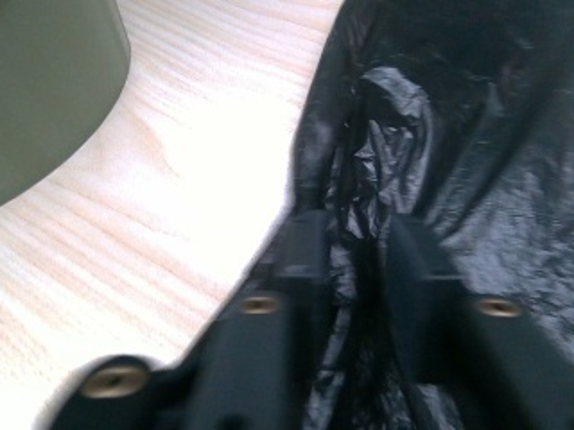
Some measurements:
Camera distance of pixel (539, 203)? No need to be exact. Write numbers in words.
Ten centimetres
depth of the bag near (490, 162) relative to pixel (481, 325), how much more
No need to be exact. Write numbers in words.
Six centimetres
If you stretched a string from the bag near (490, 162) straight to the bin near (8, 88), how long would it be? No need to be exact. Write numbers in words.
Fourteen centimetres
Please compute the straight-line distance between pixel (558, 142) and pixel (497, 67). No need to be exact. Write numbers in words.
Five centimetres
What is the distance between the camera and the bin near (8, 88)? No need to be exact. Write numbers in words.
Eleven centimetres
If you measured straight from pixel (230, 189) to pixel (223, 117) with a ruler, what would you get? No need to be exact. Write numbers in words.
Three centimetres
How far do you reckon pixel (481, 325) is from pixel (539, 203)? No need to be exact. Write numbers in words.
Six centimetres
